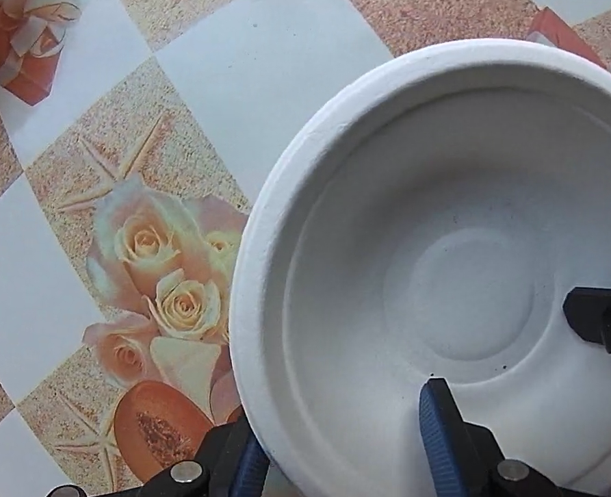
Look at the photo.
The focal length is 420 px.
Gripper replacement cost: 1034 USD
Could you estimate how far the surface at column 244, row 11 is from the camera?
Maybe 12.2 cm.
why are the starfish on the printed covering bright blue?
They aren't blue, they're sandy beige.
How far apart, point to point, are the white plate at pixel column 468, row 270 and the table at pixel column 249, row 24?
Roughly 10.4 cm in a straight line.
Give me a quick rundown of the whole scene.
A round white bowl, empty apart from a few dark specks, sits on a surface covered with a patterned sheet. The sheet has a checkered layout with printed roses and starfish. Dark gripper parts show along the bottom and right edges.
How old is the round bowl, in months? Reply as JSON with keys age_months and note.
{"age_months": null, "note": "can't tell age from a photo"}
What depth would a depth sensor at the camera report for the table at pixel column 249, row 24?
I'd say 12.3 cm.
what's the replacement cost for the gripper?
The gripper replacement costs 1034 USD.
